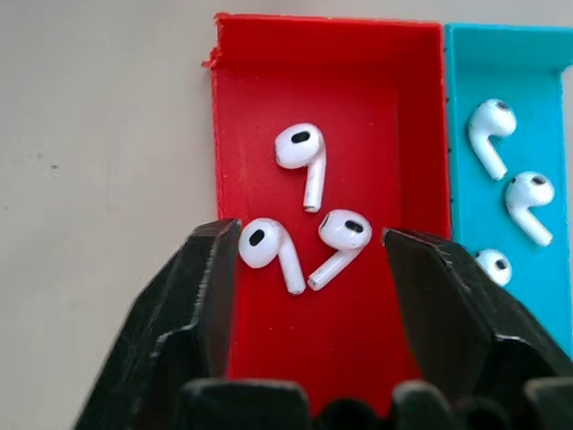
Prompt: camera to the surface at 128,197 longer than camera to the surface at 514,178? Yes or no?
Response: No.

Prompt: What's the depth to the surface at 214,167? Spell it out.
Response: Five inches.

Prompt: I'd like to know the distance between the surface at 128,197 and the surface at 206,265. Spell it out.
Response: Three inches.

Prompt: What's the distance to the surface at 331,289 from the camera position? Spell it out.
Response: Six inches.

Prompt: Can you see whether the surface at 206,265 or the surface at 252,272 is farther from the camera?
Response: The surface at 252,272.

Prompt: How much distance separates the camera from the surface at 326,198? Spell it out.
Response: Six inches.

